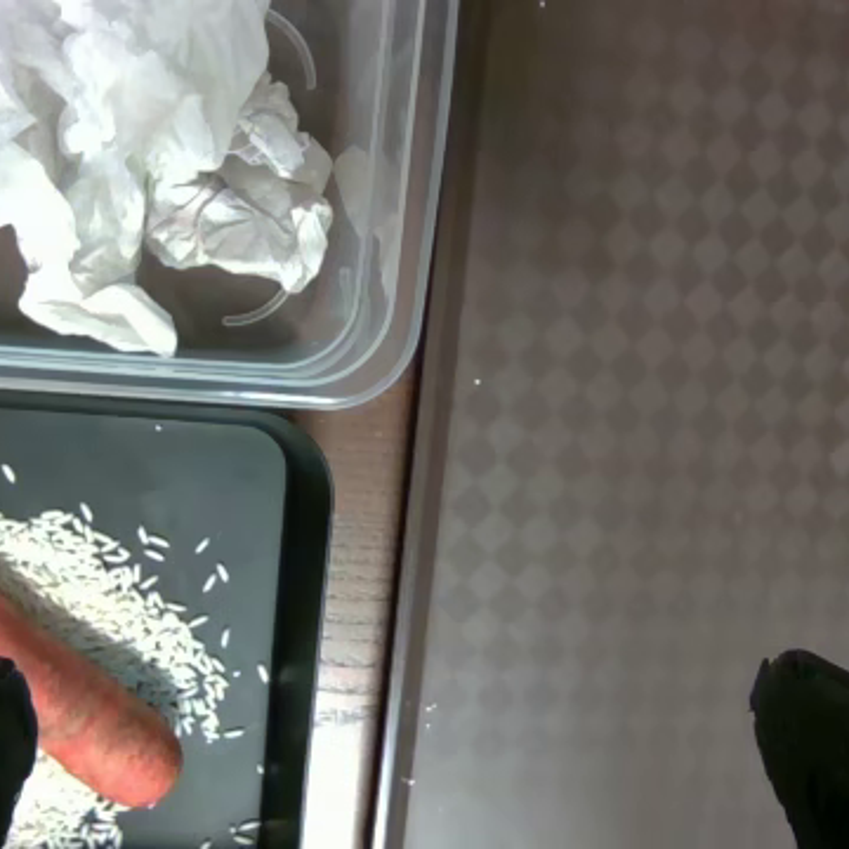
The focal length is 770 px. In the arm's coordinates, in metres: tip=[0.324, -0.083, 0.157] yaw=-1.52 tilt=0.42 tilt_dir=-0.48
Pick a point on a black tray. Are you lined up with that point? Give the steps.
Black tray: pixel (201, 472)
Going straight down, the gripper lands at: (274, 480)
Gap right in the image ≈ -0.023 m
Gap up in the image ≈ 0.002 m
Image right, in the arm's axes = (cos(yaw), sin(yaw)) = (cos(-1.52), sin(-1.52)) = (0.051, -0.999)
Image up, in the arm's axes = (-sin(yaw), cos(yaw)) = (0.999, 0.051)
Move = gap right · image right + gap up · image up = -0.023 · (0.051, -0.999) + 0.002 · (0.999, 0.051) = (0.001, 0.023) m
Goal = tip + move = (0.324, -0.083) + (0.001, 0.023) = (0.325, -0.060) m
Length of the move = √(0.001² + 0.023²) = 0.023 m
Lined up (within 0.02 m)? 0.023 ≥ 0.02, so no
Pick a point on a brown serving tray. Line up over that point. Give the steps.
Brown serving tray: pixel (784, 343)
Going straight down, the gripper lands at: (274, 480)
Gap right in the image ≈ 0.190 m
Gap up in the image ≈ 0.047 m
Image right, in the arm's axes = (cos(yaw), sin(yaw)) = (cos(-1.52), sin(-1.52)) = (0.051, -0.999)
Image up, in the arm's axes = (-sin(yaw), cos(yaw)) = (0.999, 0.051)
Move = gap right · image right + gap up · image up = 0.190 · (0.051, -0.999) + 0.047 · (0.999, 0.051) = (0.057, -0.187) m
Goal = tip + move = (0.324, -0.083) + (0.057, -0.187) = (0.381, -0.270) m
Length of the move = √(0.057² + (-0.187)²) = 0.195 m
Already lined up (within 0.02 m)? 0.195 ≥ 0.02, so no
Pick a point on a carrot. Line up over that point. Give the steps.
Carrot: pixel (107, 734)
Going straight down, the gripper lands at: (274, 480)
Gap right in the image ≈ -0.051 m
Gap up in the image ≈ -0.072 m
Image right, in the arm's axes = (cos(yaw), sin(yaw)) = (cos(-1.52), sin(-1.52)) = (0.051, -0.999)
Image up, in the arm's axes = (-sin(yaw), cos(yaw)) = (0.999, 0.051)
Move = gap right · image right + gap up · image up = -0.051 · (0.051, -0.999) + (-0.072) · (0.999, 0.051) = (-0.075, 0.047) m
Goal = tip + move = (0.324, -0.083) + (-0.075, 0.047) = (0.249, -0.036) m
Length of the move = √((-0.075)² + 0.047²) = 0.089 m
Already lined up (within 0.02 m)? 0.089 ≥ 0.02, so no
